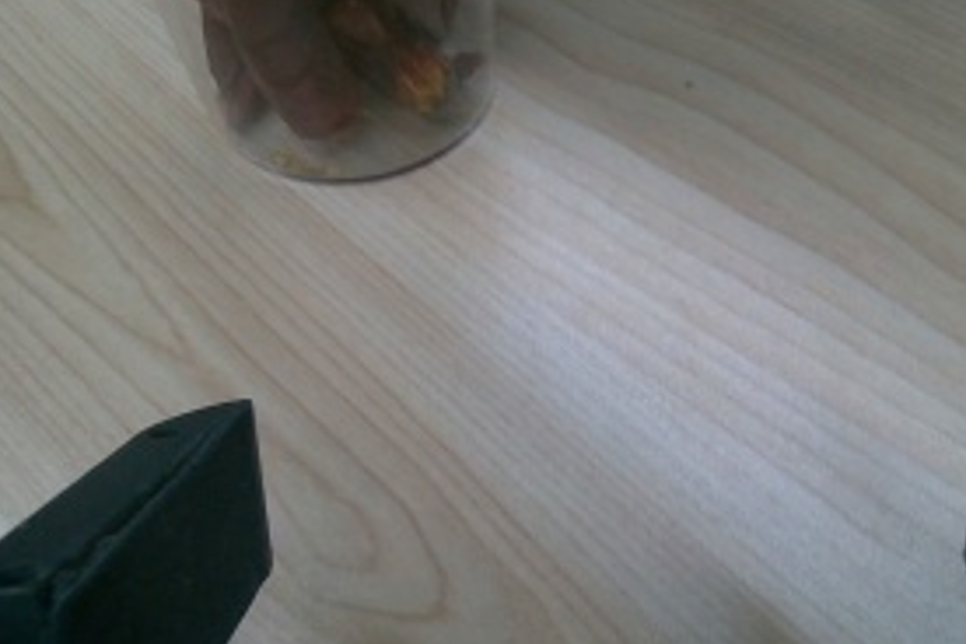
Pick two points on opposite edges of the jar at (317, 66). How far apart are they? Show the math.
Actual span: about 5.7 cm
Opposite edges: (187, 66), (488, 66)
Apparent span = 488 - 187 = 301 px
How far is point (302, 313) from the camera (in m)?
0.142
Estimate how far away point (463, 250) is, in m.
0.150
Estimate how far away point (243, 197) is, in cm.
15.4
